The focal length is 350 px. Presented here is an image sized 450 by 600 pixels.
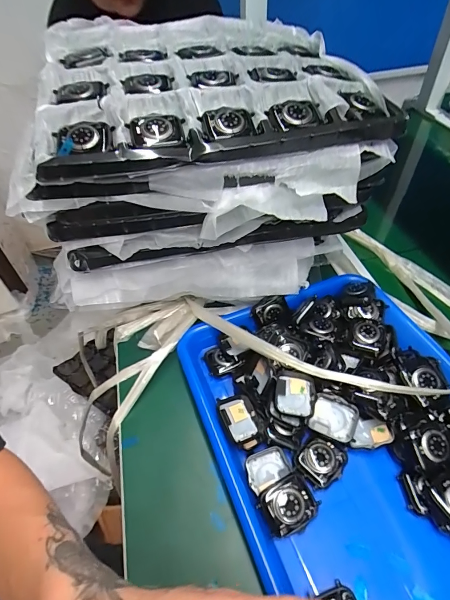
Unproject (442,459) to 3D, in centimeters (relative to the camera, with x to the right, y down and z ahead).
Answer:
(17.8, 13.1, 28.9)

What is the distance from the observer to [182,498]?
310 millimetres

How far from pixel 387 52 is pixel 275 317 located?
3.764 ft

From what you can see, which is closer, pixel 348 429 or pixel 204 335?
pixel 348 429

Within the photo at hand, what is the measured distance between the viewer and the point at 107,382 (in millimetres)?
385

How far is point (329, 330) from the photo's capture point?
1.221 feet

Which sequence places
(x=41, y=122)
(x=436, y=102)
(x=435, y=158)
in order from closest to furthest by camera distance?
(x=41, y=122) < (x=436, y=102) < (x=435, y=158)

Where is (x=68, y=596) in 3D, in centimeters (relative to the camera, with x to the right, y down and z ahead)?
(-8.1, 15.3, 18.3)

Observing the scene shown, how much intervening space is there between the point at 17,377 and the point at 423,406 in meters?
1.122

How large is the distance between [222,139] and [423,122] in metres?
0.757

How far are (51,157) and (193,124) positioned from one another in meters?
0.116

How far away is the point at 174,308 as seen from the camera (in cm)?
43.5

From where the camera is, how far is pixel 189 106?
0.981 feet

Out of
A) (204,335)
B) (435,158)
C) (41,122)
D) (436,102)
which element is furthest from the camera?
(435,158)

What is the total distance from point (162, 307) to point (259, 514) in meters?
0.249

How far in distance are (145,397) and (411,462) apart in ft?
0.841

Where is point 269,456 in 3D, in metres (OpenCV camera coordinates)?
(0.040, 0.141, 0.319)

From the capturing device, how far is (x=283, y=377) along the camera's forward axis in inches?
13.48

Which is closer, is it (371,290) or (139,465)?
(139,465)

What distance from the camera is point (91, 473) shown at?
756 mm

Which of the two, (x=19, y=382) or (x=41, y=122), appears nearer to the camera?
(x=41, y=122)

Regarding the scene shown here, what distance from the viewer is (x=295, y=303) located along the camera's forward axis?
0.420 m

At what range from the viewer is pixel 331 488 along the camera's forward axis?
0.302 meters
